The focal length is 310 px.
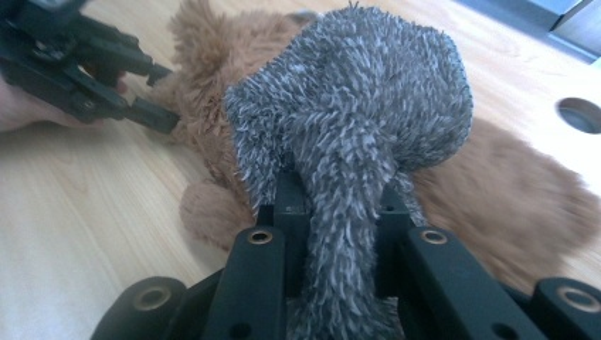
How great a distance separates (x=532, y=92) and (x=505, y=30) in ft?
0.369

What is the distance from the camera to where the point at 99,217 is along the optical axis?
254 millimetres

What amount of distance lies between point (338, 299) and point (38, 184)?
1.020 feet

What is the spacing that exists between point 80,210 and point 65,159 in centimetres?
6.2

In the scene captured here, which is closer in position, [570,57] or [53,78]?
[53,78]

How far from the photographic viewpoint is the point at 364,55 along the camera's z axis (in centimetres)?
9.8

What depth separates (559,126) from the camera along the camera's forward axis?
30.6 cm

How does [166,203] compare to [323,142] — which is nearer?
[323,142]

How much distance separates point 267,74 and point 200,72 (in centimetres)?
13.3

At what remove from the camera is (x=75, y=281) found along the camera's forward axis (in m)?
0.227

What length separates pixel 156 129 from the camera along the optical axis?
264mm

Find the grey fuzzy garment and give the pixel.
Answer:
[355, 106]

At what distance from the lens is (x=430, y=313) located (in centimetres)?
6.0

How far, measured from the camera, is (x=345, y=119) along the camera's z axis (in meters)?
0.089

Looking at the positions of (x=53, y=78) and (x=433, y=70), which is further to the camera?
(x=53, y=78)

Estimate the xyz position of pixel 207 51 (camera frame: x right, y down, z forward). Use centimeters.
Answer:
(-6.6, -8.4, 22.0)

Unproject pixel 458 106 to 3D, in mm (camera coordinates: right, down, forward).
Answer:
(59, -23, 113)

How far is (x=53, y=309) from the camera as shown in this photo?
0.216 metres
